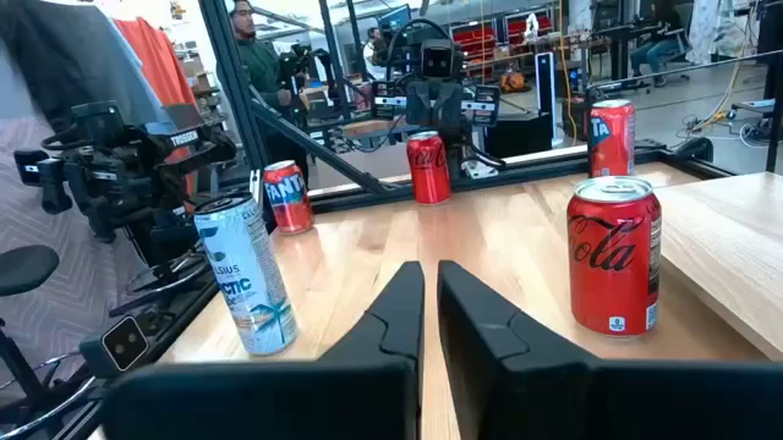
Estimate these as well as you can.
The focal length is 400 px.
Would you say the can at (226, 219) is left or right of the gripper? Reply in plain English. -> Compared with the jaws, the can at (226, 219) is off to the left.
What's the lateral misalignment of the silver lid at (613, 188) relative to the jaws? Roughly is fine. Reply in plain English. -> With respect to the gripper tips, the lateral displacement of the silver lid at (613, 188) is 6 inches to the right.
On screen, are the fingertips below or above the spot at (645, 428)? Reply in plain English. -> In the picture, the fingertips are above the spot at (645, 428).
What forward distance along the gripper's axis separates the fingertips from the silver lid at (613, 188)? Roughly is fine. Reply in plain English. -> The approach-axis offset between the TCP and the silver lid at (613, 188) is 8 inches.
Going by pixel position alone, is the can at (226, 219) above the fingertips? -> Yes.
